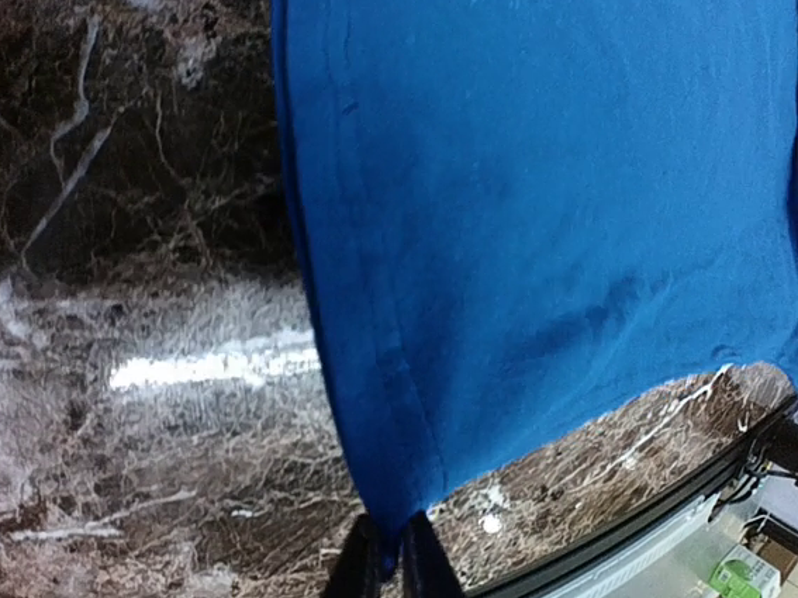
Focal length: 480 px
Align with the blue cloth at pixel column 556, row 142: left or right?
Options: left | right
right

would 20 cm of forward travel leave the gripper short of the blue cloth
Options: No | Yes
No

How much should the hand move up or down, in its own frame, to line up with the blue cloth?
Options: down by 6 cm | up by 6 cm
up by 6 cm

